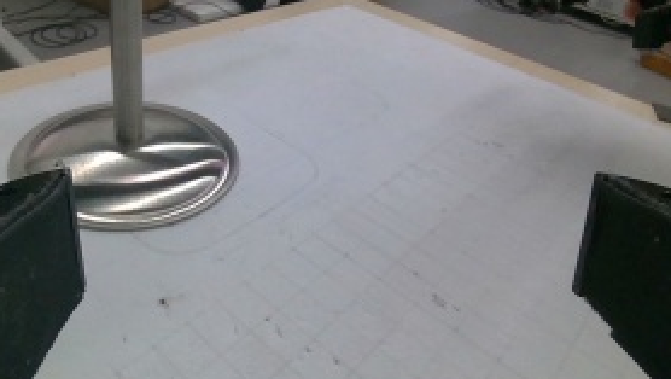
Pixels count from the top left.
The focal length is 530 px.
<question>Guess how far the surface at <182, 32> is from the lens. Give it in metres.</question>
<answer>about 0.538 m</answer>
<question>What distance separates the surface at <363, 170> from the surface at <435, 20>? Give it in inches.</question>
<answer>about 104.2 in</answer>
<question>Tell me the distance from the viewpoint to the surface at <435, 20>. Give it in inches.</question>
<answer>about 111.4 in</answer>
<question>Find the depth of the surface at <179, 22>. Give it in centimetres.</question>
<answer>about 207.4 cm</answer>
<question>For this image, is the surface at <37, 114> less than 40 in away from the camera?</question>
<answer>yep</answer>
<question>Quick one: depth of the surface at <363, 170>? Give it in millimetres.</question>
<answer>about 388 mm</answer>
